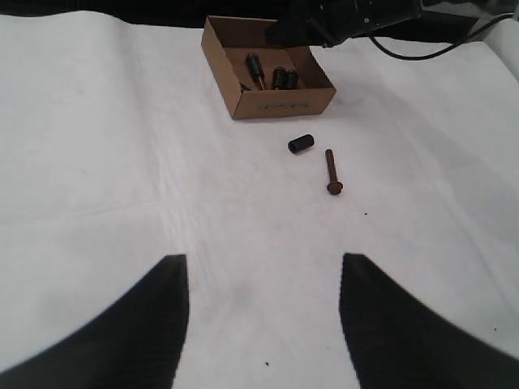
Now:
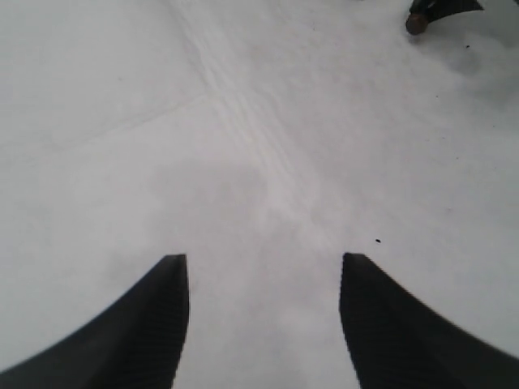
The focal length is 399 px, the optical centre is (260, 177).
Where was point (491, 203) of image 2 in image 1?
hidden
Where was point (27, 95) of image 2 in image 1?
out of view
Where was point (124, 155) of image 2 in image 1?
[65, 238]
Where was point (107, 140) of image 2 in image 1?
[53, 221]
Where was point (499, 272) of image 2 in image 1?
out of view
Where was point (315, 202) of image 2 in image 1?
[220, 319]
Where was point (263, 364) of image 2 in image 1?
out of view
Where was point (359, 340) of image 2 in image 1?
on the gripper
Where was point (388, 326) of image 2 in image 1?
on the gripper
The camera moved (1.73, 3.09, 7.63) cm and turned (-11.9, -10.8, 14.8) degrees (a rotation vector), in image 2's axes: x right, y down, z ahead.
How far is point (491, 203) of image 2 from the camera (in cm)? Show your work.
Same point in image 1: hidden, so can't triangulate
Depth ≈ 34.3 cm
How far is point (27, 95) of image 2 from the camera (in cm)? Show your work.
Same point in image 1: out of view, so can't triangulate
Depth ≈ 37.5 cm
